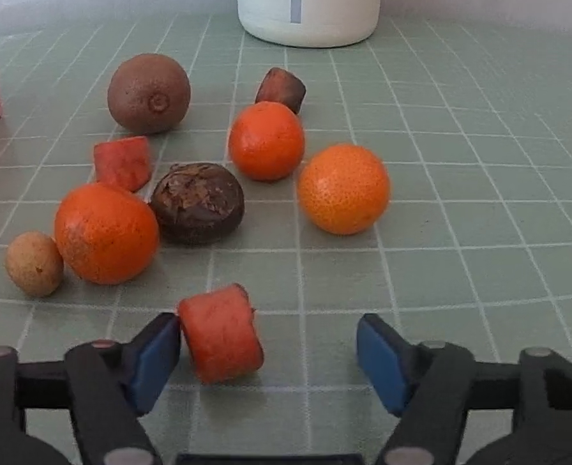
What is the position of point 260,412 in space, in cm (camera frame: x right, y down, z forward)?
(-0.8, 5.9, 14.7)

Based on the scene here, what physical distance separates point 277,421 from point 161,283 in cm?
7.5

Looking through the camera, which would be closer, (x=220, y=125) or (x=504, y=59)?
(x=220, y=125)

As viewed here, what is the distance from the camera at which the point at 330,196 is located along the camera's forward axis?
0.189 metres

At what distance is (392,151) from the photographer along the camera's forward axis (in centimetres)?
26.0

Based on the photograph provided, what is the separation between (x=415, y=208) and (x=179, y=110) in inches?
5.41

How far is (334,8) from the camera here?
34.6 cm

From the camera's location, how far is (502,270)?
194 mm

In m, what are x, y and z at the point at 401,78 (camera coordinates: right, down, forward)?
(0.086, -0.113, 0.331)

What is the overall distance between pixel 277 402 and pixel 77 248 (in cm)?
8.8

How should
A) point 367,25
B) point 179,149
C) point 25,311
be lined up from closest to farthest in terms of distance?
1. point 25,311
2. point 179,149
3. point 367,25

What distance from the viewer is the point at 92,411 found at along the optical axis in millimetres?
68

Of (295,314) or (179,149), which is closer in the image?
(295,314)

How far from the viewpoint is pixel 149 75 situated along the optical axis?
24.2 cm

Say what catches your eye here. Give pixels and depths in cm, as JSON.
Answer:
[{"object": "small tan longan", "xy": [34, 262], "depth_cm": 16.5}, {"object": "orange carrot-like chunk", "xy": [221, 333], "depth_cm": 13.9}, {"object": "kiwi", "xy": [148, 91], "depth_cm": 24.0}, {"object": "dark wrinkled fruit", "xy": [196, 202], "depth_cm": 19.1}]

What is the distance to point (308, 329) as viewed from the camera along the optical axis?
17.2cm

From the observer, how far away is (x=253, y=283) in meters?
0.188

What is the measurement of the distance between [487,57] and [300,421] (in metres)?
0.359
